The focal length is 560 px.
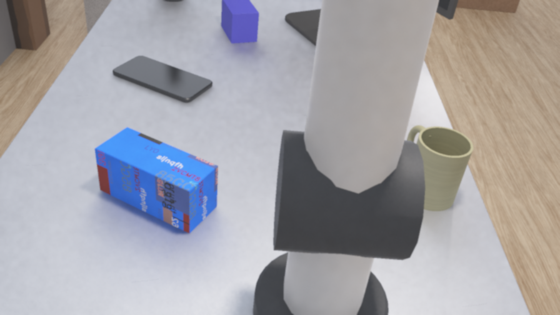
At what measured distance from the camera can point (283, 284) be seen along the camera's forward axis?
544 mm

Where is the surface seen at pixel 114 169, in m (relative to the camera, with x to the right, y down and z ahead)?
(-0.192, 0.014, 0.646)

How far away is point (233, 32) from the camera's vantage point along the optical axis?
3.375 feet

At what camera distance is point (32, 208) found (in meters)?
0.65

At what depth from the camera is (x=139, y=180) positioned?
0.63 m

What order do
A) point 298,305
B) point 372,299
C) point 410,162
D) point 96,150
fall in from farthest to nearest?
point 96,150
point 372,299
point 298,305
point 410,162

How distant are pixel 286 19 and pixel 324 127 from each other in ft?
2.57

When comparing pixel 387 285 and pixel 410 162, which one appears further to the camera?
pixel 387 285

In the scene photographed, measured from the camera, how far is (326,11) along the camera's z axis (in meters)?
0.37

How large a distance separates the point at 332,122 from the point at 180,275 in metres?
0.28

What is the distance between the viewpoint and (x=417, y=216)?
416 millimetres

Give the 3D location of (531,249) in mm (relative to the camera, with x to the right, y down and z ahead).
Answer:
(876, 321, 1940)

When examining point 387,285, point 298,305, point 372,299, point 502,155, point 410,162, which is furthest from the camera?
point 502,155

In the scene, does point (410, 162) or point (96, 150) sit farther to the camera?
point (96, 150)

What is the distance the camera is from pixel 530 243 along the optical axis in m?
1.97

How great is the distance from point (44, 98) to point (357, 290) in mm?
581

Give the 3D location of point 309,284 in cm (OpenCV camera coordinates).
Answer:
(2.6, 11.0, 48.2)

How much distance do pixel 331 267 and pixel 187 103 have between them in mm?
472

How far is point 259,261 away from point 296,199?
219 mm

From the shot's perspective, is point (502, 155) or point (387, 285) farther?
point (502, 155)

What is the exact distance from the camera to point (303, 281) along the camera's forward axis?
19.13 inches

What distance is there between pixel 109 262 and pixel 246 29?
22.70 inches

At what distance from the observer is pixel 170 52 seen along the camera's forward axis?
990 mm
